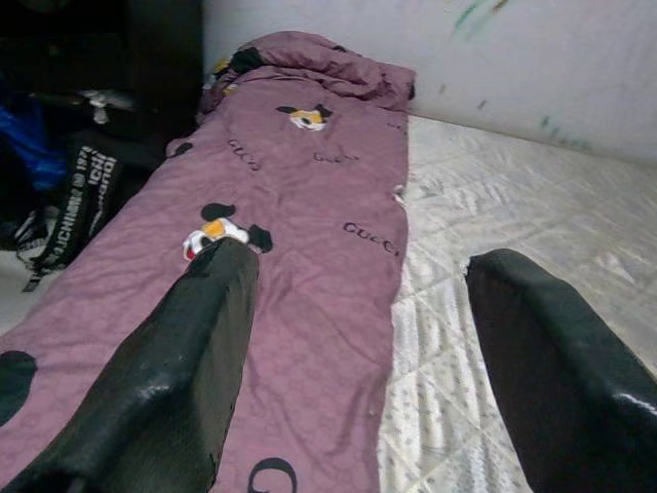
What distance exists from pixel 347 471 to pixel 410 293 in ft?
0.973

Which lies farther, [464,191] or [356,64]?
[356,64]

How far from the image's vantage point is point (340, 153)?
2.869 feet

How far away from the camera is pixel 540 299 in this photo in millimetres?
73

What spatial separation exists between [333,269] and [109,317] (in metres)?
0.285

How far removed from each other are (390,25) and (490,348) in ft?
3.832

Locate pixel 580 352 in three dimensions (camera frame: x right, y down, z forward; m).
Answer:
(0.037, 0.016, 0.061)

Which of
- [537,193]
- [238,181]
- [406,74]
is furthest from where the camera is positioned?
[406,74]

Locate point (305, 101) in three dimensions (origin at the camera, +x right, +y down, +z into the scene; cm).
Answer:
(-6.1, -34.6, 103.1)

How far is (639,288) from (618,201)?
0.344 meters

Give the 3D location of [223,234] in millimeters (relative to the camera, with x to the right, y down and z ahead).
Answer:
(-159, -11, 623)

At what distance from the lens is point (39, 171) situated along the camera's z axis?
3.716 ft

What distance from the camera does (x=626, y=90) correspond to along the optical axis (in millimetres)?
1124

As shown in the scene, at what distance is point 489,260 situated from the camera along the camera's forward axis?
9.6 centimetres

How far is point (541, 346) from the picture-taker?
0.068 metres

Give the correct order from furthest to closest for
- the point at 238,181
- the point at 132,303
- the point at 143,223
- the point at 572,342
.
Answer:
the point at 238,181 → the point at 143,223 → the point at 132,303 → the point at 572,342

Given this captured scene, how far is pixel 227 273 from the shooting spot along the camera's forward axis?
80 millimetres

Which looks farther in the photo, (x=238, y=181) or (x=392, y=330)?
(x=238, y=181)

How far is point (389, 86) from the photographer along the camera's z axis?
1076 millimetres

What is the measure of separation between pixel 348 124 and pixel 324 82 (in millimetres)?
199

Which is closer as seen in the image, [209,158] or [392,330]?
[392,330]

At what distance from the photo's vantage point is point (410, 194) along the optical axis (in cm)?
84.8

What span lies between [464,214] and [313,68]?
22.49 inches
